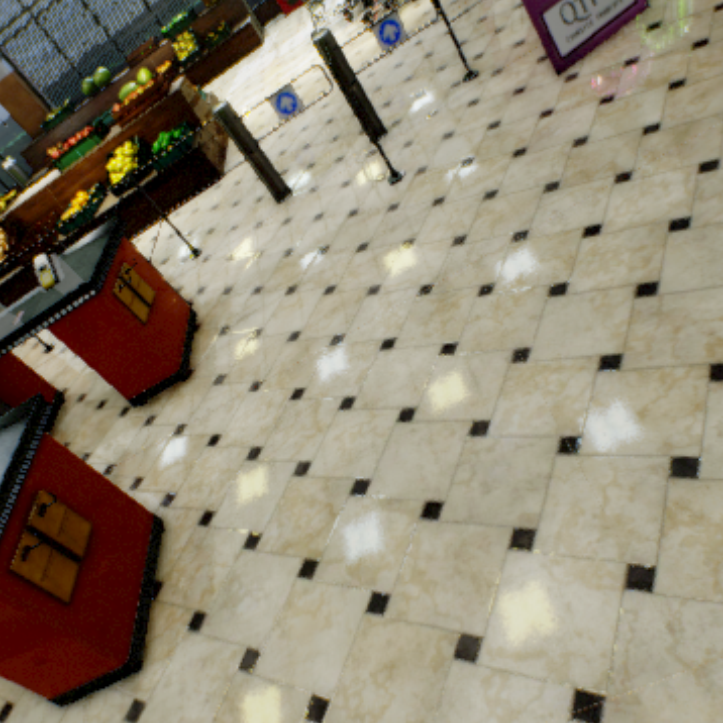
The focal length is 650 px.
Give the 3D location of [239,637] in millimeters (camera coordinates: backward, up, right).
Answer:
(-2791, -1213, -537)

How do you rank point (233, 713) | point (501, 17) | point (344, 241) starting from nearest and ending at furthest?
1. point (233, 713)
2. point (344, 241)
3. point (501, 17)

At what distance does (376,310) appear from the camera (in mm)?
4046

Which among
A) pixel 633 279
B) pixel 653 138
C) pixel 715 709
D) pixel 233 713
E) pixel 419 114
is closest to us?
pixel 715 709

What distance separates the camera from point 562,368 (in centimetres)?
289

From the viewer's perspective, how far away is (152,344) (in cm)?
453

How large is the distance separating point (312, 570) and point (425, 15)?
7506mm

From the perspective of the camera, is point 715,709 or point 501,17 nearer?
point 715,709

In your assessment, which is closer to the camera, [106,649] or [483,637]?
[483,637]

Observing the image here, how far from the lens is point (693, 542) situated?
2070mm

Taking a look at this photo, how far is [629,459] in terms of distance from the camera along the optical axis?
2.40 metres

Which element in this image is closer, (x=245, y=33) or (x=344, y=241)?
(x=344, y=241)

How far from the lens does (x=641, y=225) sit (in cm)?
328

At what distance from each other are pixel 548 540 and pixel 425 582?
0.50m

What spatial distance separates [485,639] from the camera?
2.20 m

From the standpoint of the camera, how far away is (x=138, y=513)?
346 centimetres

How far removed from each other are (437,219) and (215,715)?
3238mm

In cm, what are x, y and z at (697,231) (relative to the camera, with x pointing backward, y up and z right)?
(-304, 60, 156)

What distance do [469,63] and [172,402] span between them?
417cm

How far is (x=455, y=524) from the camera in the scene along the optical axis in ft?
8.55

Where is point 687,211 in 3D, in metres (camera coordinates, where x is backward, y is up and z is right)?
(-3.17, 0.72, 1.58)

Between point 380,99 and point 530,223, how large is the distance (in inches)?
144

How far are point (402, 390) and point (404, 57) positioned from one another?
5.38m
